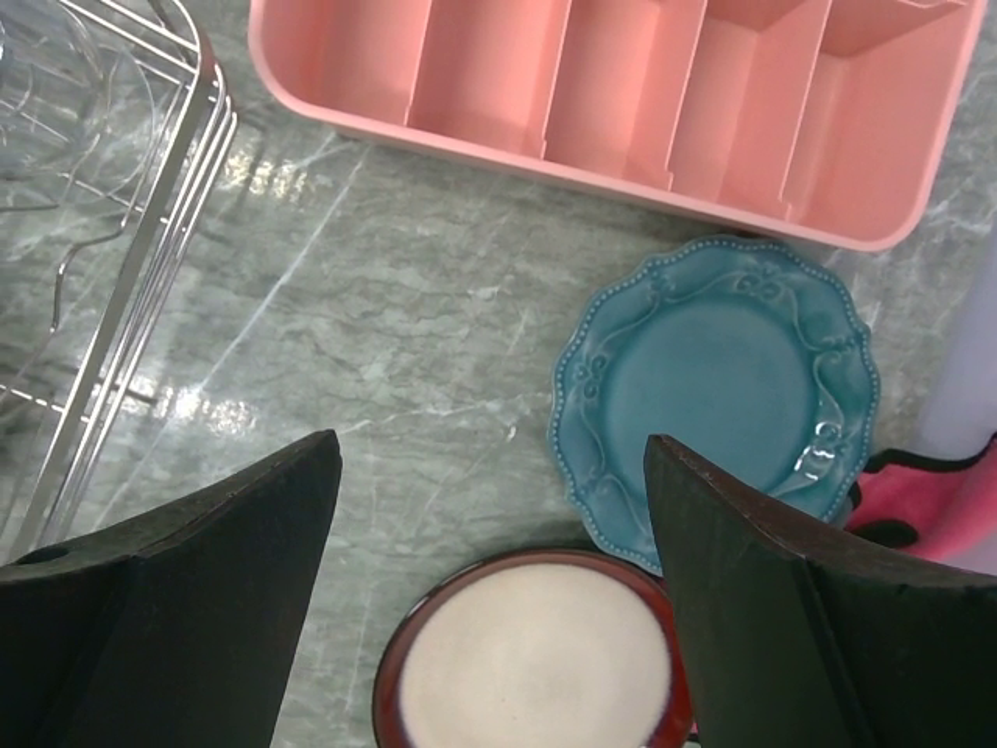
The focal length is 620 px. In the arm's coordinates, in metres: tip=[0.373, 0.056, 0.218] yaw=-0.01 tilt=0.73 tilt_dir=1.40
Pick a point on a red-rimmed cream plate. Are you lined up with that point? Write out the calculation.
Red-rimmed cream plate: at (538, 655)
Where the gripper would land if lowered straight down: (456, 347)
Error right in the picture ≈ 0.047 m
Error up in the picture ≈ -0.194 m
Picture right, in the arm's axes = (cos(yaw), sin(yaw)) = (cos(-0.01), sin(-0.01)) = (1.000, -0.010)
Picture up, in the arm's axes = (-sin(yaw), cos(yaw)) = (0.010, 1.000)
Move = error right × picture right + error up × picture up = 0.047 × (1.000, -0.010) + (-0.194) × (0.010, 1.000) = (0.045, -0.194) m
Goal = tip + move = (0.373, 0.056) + (0.045, -0.194) = (0.418, -0.138) m
Distance to move = √(0.045² + (-0.194)²) = 0.199 m
Lined up (within 0.02 m)? 0.199 ≥ 0.02, so no
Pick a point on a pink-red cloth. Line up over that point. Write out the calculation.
Pink-red cloth: at (935, 515)
Where the gripper would land if lowered straight down: (456, 347)
Error right in the picture ≈ 0.289 m
Error up in the picture ≈ -0.105 m
Picture right, in the arm's axes = (cos(yaw), sin(yaw)) = (cos(-0.01), sin(-0.01)) = (1.000, -0.010)
Picture up, in the arm's axes = (-sin(yaw), cos(yaw)) = (0.010, 1.000)
Move = error right × picture right + error up × picture up = 0.289 × (1.000, -0.010) + (-0.105) × (0.010, 1.000) = (0.288, -0.108) m
Goal = tip + move = (0.373, 0.056) + (0.288, -0.108) = (0.661, -0.052) m
Distance to move = √(0.288² + (-0.108)²) = 0.308 m
Lined up before the move (within 0.02 m)? 0.308 ≥ 0.02, so no
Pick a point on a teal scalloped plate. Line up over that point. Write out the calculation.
Teal scalloped plate: at (720, 390)
Where the gripper would land if lowered straight down: (456, 347)
Error right in the picture ≈ 0.158 m
Error up in the picture ≈ -0.028 m
Picture right, in the arm's axes = (cos(yaw), sin(yaw)) = (cos(-0.01), sin(-0.01)) = (1.000, -0.010)
Picture up, in the arm's axes = (-sin(yaw), cos(yaw)) = (0.010, 1.000)
Move = error right × picture right + error up × picture up = 0.158 × (1.000, -0.010) + (-0.028) × (0.010, 1.000) = (0.158, -0.030) m
Goal = tip + move = (0.373, 0.056) + (0.158, -0.030) = (0.531, 0.026) m
Distance to move = √(0.158² + (-0.030)²) = 0.161 m
Lined up before the move (within 0.02 m)? 0.161 ≥ 0.02, so no
